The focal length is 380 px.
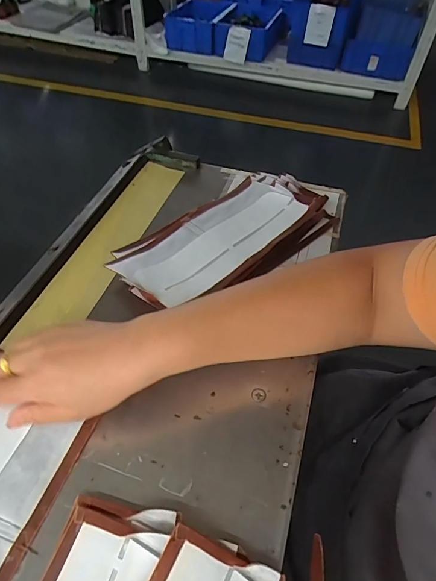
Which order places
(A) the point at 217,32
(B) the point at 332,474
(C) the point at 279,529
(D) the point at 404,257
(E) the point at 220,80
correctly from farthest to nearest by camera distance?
(E) the point at 220,80
(A) the point at 217,32
(B) the point at 332,474
(D) the point at 404,257
(C) the point at 279,529

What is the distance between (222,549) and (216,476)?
48mm

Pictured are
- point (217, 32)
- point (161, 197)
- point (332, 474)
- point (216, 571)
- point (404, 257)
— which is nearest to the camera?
point (216, 571)

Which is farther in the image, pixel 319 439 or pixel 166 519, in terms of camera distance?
pixel 319 439

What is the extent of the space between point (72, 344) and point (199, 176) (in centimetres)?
33.3

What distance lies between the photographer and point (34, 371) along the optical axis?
0.896 feet

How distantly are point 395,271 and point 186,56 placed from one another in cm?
249.3

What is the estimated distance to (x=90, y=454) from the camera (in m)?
0.293

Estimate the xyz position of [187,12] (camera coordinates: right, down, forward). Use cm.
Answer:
(-18.6, -168.1, 228.3)

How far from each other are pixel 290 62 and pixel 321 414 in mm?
2458

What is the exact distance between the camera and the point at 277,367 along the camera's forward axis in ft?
1.123

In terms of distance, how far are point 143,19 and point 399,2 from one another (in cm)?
145.2

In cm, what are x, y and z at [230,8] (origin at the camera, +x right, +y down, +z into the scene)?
(7.2, -168.5, 224.8)

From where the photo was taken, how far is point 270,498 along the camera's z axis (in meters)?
0.278

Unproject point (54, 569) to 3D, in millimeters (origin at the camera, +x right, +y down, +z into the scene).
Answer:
(-105, 180, 246)

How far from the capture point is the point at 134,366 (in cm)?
27.3

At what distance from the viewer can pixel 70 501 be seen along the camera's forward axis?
10.80 inches

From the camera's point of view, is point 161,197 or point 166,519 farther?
point 161,197

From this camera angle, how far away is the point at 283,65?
2360 millimetres

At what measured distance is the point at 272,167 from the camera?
2.742 metres

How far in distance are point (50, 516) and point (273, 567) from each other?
156 mm

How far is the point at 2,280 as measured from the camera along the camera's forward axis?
1551 millimetres

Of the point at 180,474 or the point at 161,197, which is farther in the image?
the point at 161,197
